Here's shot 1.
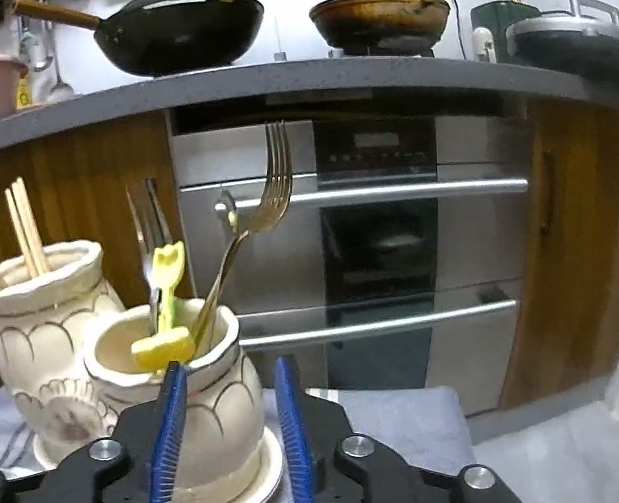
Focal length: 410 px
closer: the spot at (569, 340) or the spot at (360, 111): the spot at (360, 111)
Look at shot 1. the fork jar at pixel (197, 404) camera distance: 7 inches
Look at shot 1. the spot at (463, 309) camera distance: 26 inches
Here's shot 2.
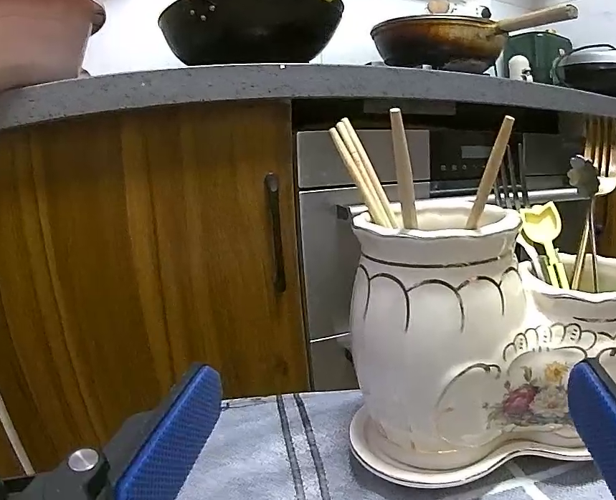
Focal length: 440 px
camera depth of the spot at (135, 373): 22 inches
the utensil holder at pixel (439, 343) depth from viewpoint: 7 inches
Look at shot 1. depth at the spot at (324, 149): 23 inches
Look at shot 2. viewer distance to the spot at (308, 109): 23 inches
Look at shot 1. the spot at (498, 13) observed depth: 35 inches
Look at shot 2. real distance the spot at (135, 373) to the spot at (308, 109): 17 inches
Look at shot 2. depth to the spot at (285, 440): 11 inches
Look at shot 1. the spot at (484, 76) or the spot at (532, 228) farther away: the spot at (532, 228)
